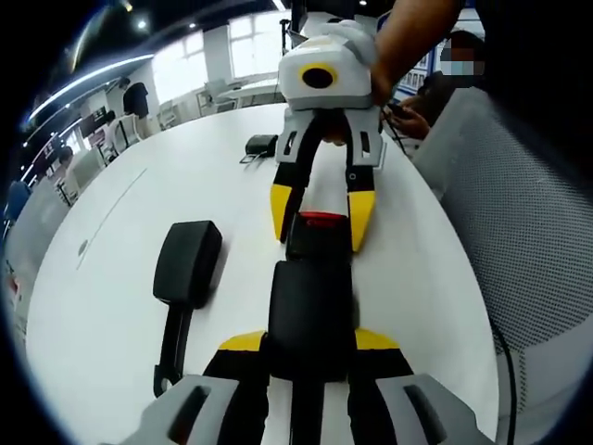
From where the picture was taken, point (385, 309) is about thirteen centimetres away.
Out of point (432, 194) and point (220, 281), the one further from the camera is point (432, 194).
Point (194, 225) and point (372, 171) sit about sixteen centimetres from each other.
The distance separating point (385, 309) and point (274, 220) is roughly twelve centimetres.
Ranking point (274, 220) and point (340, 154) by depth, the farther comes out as point (340, 154).
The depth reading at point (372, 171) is fifteen centimetres.
